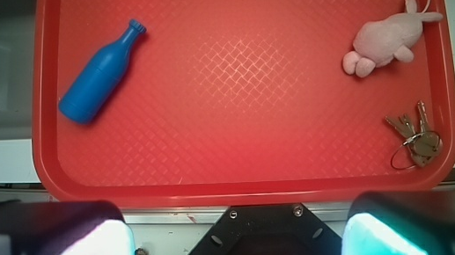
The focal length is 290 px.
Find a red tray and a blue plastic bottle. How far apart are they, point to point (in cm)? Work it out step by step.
Red tray: at (243, 90), depth ≈ 28.7 cm
Blue plastic bottle: at (98, 75), depth ≈ 26.9 cm
Gap across the image ≈ 13.7 cm
Depth gap = 28.7 − 26.9 = 1.8 cm
Distance = √(gap across the image² + depth gap²) = √(13.7² + 1.8²) = 13.8 cm
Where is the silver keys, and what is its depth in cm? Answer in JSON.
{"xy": [414, 136], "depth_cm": 27.1}
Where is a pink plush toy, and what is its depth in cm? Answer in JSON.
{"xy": [387, 39], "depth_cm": 25.6}
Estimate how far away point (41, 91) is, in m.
0.281
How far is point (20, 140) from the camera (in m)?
0.305
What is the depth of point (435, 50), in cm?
27.8
